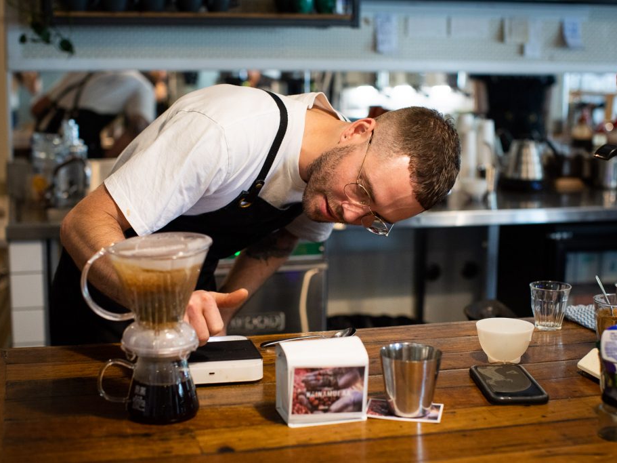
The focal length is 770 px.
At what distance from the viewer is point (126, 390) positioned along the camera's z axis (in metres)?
1.32

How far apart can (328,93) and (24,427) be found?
2.80m

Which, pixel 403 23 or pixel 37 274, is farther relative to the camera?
pixel 403 23

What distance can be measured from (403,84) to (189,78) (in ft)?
3.45

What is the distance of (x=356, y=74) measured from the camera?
3.77 metres

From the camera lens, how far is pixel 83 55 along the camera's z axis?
3.52 meters

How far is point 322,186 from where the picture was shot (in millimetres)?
1696

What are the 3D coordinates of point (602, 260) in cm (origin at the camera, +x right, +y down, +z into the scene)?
(132, 13, 349)

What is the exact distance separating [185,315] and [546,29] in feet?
10.8

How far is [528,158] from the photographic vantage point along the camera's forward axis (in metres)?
3.72

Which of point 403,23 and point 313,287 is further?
point 403,23

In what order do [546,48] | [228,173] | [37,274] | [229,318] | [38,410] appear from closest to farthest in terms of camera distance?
[38,410]
[228,173]
[229,318]
[37,274]
[546,48]

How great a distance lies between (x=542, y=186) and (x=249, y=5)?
1669mm

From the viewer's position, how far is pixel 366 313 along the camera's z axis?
3.80 metres

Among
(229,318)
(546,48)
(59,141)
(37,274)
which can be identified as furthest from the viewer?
(546,48)

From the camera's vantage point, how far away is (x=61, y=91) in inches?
139

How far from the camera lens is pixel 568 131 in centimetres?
408

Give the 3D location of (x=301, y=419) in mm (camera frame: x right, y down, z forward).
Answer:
(-11, 294, 1203)

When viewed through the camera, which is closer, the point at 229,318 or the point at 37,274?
the point at 229,318

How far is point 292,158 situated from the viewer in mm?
1745

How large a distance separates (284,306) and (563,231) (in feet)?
4.08

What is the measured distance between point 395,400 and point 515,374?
10.8 inches

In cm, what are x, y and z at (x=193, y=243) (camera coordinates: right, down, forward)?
(-18, 2, 118)
